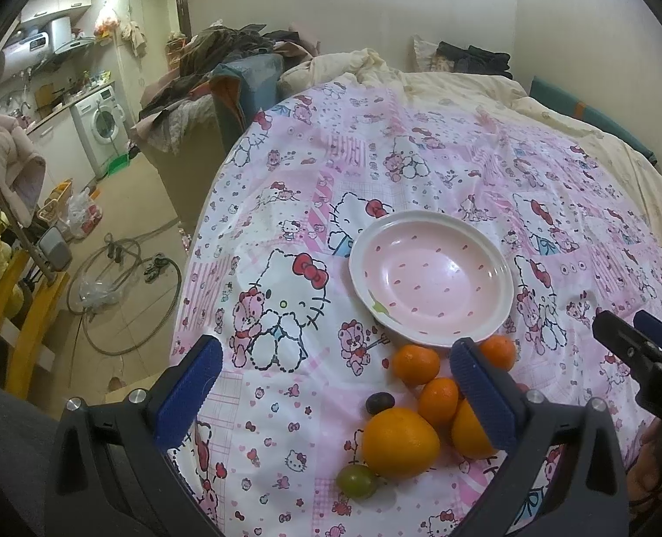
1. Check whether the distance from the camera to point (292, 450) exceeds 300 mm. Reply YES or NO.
NO
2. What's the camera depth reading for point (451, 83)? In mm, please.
978 mm
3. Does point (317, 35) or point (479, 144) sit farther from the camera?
point (317, 35)
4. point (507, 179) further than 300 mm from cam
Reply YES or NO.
YES
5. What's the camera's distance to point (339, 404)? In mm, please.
208 mm
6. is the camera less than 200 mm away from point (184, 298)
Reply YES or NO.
NO
